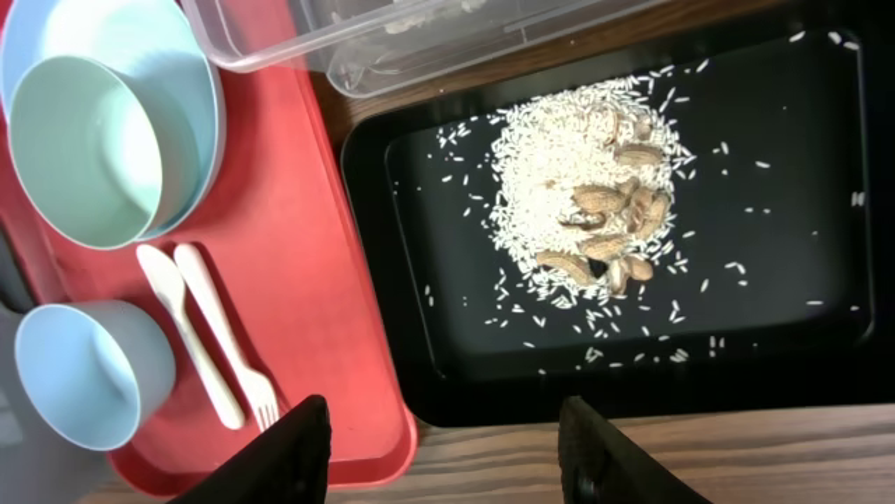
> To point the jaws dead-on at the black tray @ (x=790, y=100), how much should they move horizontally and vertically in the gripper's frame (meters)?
right: 0.172 meters, up: 0.046 meters
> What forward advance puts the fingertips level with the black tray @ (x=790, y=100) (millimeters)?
164 millimeters
